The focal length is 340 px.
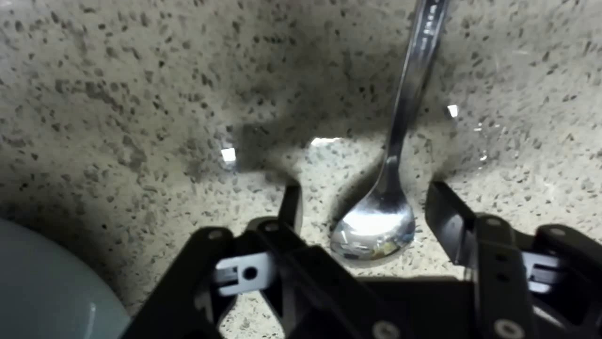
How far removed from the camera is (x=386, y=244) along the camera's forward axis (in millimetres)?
179

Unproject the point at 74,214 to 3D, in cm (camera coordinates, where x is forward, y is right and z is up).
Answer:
(16.5, -10.9, -2.1)

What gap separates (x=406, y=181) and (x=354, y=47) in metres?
0.07

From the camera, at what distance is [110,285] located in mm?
190

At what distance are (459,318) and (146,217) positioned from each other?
0.467 feet

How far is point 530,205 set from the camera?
0.17 meters

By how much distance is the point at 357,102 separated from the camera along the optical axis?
0.14 m

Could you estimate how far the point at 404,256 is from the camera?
0.615 ft

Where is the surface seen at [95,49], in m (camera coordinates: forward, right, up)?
(0.129, -0.077, 0.045)

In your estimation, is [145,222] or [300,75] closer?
[300,75]

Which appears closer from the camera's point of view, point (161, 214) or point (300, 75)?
point (300, 75)

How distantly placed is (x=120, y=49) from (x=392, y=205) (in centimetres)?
13.3

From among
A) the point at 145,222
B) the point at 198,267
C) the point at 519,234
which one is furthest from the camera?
the point at 145,222

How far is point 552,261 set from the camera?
113mm

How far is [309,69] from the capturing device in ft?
0.44

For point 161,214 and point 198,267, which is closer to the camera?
point 198,267

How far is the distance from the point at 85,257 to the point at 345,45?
166 mm

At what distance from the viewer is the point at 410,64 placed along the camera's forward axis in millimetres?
136

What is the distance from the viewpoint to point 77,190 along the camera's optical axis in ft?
0.52

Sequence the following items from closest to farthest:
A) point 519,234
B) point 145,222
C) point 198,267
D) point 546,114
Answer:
point 198,267 → point 519,234 → point 546,114 → point 145,222

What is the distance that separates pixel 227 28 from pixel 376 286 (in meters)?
0.10

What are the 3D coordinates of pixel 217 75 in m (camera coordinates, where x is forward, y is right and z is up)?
(0.135, -0.034, 0.037)

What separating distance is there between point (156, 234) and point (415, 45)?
0.483 feet
